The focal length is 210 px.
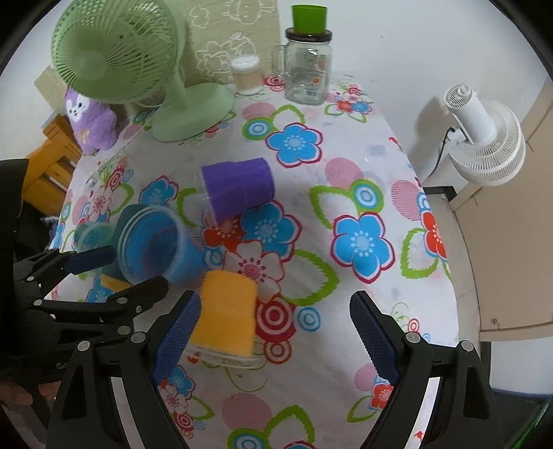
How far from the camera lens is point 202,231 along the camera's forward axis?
253mm

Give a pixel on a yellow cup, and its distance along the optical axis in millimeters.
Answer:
(224, 310), 166 millimeters

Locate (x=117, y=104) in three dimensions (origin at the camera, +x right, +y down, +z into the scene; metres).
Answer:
(-0.376, -0.315, 0.329)

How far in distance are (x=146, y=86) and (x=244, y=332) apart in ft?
1.042

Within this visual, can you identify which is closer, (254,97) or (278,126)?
(278,126)

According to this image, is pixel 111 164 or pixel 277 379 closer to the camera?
pixel 277 379

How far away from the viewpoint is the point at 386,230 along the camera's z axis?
23.6 cm

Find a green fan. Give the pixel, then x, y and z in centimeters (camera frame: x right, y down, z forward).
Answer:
(186,113), at (-16.1, -22.3, 31.6)

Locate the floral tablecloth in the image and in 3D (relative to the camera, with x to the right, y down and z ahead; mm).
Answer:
(345,294), at (77, 62, 215)

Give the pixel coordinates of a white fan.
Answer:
(483,137)

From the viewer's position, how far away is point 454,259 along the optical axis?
90.0 centimetres

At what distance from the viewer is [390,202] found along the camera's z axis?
24.9 centimetres

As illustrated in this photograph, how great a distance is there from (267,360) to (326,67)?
1.349ft

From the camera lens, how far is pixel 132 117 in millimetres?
379

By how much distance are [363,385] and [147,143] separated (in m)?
0.510

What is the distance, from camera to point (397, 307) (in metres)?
0.203

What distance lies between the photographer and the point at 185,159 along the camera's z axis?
0.983ft

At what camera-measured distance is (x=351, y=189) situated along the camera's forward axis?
0.847 feet

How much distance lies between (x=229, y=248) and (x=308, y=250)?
0.091m

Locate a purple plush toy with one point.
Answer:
[92,121]

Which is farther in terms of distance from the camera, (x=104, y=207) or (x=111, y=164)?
(x=111, y=164)

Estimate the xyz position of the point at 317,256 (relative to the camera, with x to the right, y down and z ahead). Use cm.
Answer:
(4.8, 2.2, 23.2)

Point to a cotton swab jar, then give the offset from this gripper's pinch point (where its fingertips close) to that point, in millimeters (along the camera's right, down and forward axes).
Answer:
(246, 76), offset (-54, -333, 181)
